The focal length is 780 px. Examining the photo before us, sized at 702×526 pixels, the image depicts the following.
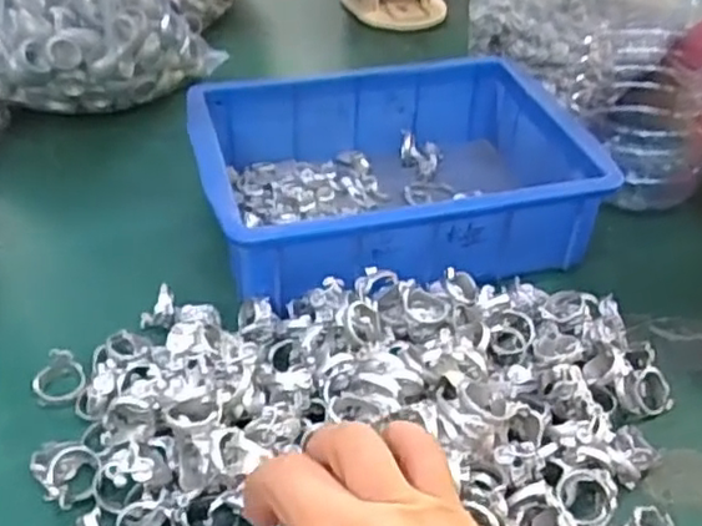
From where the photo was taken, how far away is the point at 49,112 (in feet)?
2.020

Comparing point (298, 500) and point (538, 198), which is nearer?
point (298, 500)

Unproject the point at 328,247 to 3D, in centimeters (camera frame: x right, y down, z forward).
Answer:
(-1.3, -0.9, 43.8)

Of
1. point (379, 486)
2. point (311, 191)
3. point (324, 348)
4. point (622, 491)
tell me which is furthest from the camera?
point (311, 191)

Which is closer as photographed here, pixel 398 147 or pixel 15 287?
pixel 15 287

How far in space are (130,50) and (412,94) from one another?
21.4 centimetres

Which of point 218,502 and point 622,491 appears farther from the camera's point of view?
point 622,491

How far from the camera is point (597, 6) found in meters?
0.613

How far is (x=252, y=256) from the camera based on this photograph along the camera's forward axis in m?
0.427

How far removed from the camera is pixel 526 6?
0.620 m

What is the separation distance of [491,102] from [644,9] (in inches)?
6.45

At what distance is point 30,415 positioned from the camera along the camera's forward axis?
1.316 feet

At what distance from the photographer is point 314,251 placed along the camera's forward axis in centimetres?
43.7

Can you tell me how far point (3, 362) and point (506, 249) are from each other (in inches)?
11.64

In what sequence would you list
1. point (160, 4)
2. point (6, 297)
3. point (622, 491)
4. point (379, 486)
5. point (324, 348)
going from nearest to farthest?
point (379, 486) → point (622, 491) → point (324, 348) → point (6, 297) → point (160, 4)

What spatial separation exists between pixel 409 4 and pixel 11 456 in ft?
1.956

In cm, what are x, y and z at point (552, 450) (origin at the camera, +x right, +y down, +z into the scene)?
(9.7, 9.0, 37.4)

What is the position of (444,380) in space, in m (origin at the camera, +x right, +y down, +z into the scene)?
(0.046, 0.058, 0.384)

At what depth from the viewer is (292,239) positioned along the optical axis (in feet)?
1.401

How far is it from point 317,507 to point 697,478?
218 millimetres

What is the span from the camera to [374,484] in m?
0.274

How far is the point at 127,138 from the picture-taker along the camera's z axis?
2.032 ft

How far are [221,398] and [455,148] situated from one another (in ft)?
1.066
